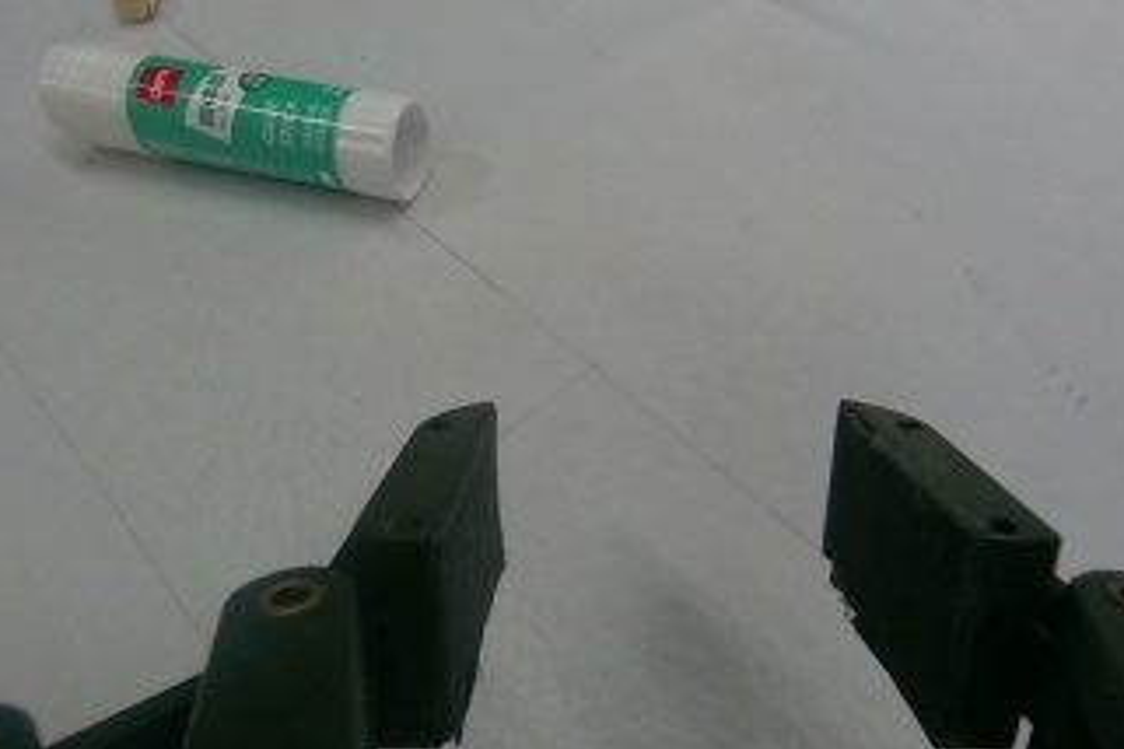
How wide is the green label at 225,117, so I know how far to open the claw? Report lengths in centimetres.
I'd estimate 2.2 centimetres.
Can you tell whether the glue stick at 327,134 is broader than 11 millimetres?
yes
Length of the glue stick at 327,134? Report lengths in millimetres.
It's about 99 millimetres long.
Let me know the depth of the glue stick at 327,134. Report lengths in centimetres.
Around 18.0 centimetres.
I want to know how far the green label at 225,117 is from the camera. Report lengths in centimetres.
Close to 18.4 centimetres.
